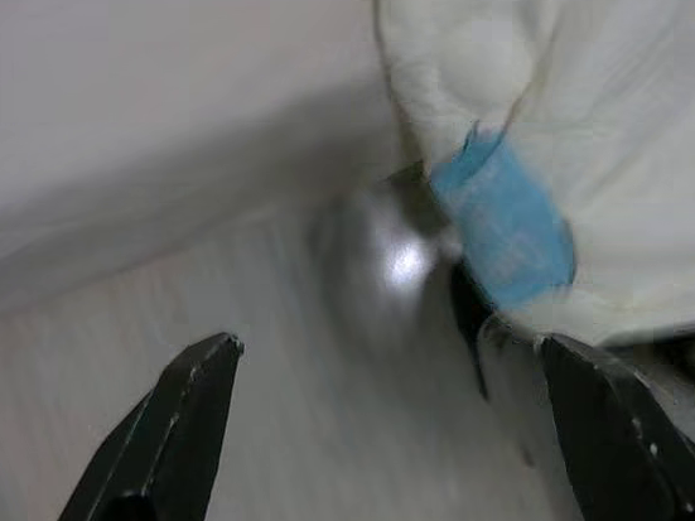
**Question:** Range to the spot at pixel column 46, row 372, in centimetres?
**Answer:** approx. 75.4 centimetres

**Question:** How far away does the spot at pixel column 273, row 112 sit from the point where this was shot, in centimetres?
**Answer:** approx. 26.6 centimetres

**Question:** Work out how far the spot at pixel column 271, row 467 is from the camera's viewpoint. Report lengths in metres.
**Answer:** approx. 0.727 metres

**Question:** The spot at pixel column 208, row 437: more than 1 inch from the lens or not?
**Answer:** yes

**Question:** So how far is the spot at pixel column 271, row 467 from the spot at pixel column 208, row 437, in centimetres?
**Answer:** approx. 69.6 centimetres

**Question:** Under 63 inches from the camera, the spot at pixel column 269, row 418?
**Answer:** yes

